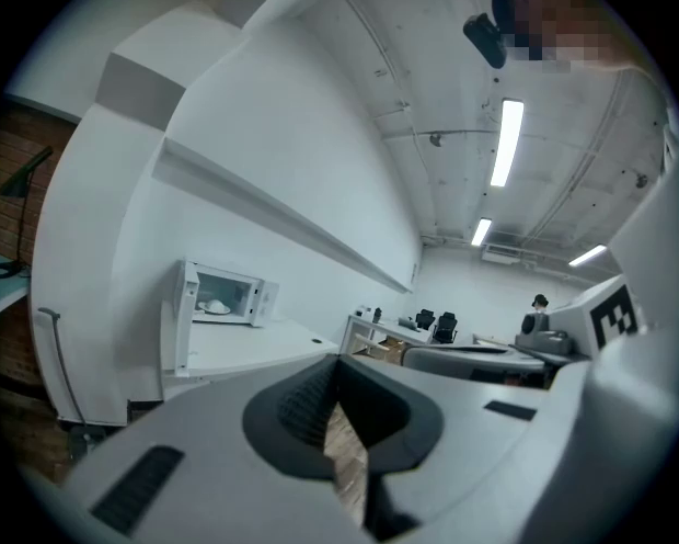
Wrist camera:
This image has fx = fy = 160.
What's the depth to pixel (300, 287) (m)? Return JSON. -> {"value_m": 1.36}
What margin of depth does pixel (422, 207) have over the plate at (216, 307) (m)? Return JSON. -> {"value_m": 2.35}
Which one is closer to the lens, pixel (475, 216) or pixel (481, 374), in this image? Return JSON. -> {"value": "pixel (481, 374)"}
Checking: how far is pixel (379, 237) from my camera right now (m)? Return JSON. -> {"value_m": 2.05}
